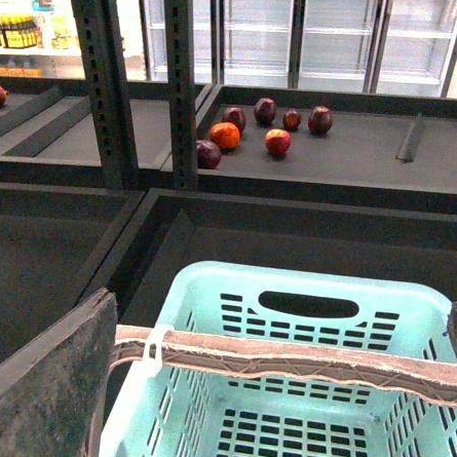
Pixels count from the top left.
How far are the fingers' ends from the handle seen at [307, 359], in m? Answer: 0.12 m
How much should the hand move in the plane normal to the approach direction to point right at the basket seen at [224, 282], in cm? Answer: Left by 3 cm, down by 22 cm
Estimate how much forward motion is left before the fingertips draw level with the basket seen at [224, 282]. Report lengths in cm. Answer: 28 cm
